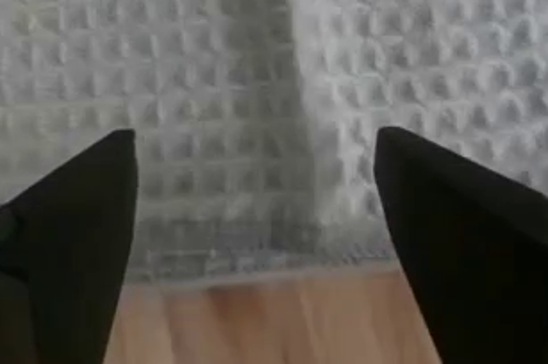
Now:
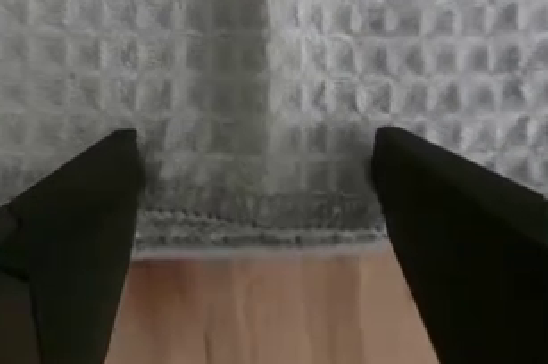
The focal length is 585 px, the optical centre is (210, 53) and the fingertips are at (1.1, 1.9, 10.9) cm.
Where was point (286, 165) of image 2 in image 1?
[334, 196]
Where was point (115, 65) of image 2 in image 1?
[171, 122]
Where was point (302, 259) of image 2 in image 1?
[363, 276]
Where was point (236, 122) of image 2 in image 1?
[284, 163]
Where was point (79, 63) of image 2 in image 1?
[141, 124]
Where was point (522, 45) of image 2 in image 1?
[538, 59]
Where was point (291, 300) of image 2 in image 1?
[357, 318]
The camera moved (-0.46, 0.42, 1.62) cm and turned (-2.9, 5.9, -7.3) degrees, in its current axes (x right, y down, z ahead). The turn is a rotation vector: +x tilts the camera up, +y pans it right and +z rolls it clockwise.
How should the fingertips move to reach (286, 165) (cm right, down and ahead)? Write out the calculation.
Same point in image 1: (334, 196)
Lens distortion: small
Corrected for the turn = (334, 196) rotated by (2.9, -5.9, 7.3) degrees = (255, 174)
Disparity in x = 255 - 286 = -31 px
Pixels from centre = 255 - 210 = 45 px
Depth = (focal length * move right - pixels from centre * move ahead) / disparity = (585 * (-0.46) - 45 * 1.62) / (-31) = (-269.1 - 72.9) / (-31) = -342 / (-31) = 11.0 cm
Right of the camera = (x - centre x) * depth / focal length = (286 - 210) * 11.0 / 585 = 1.4 cm
Down from the camera = (y - centre y) * depth / focal length = (165 - 53) * 11.0 / 585 = 2.1 cm
From the fingertips = (right, down, depth) - fingertips = (1.4, 2.1, 11.0) - (1.1, 1.9, 10.9) = (0.3, 0.2, 0.1) cm
Would the fingertips close on that exact spot? yes
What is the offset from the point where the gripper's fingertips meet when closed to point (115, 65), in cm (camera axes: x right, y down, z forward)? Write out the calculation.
Same point in image 1: (171, 122)
Lens distortion: small
Corrected for the turn = (171, 122) rotated by (2.9, -5.9, 7.3) degrees = (104, 83)
Disparity in y = 83 - 65 = 18 px
Pixels from centre = 83 - 53 = 30 px
Depth = (focal length * move down - pixels from centre * move ahead) / disparity = (585 * 0.42 - 30 * 1.62) / 18 = (245.7 - 48.6) / 18 = 197.1 / 18 = 10.9 cm
Right of the camera = (x - centre x) * depth / focal length = (115 - 210) * 10.9 / 585 = -1.8 cm
Down from the camera = (y - centre y) * depth / focal length = (65 - 53) * 10.9 / 585 = 0.2 cm
From the fingertips = (right, down, depth) - fingertips = (-1.8, 0.2, 10.9) - (1.1, 1.9, 10.9) = (-2.9, -1.7, 0.0) cm
Would the fingertips close on that exact spot? maybe
